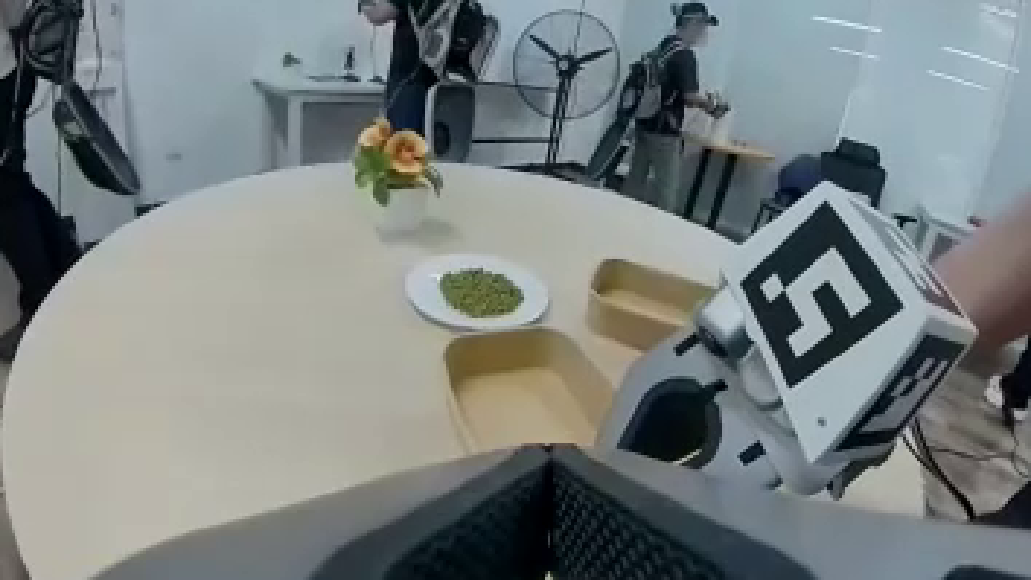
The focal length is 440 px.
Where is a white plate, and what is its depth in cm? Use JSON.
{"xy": [420, 281], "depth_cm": 46.5}
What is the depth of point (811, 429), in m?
0.129
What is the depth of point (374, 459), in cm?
26.2
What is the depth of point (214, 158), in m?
2.191
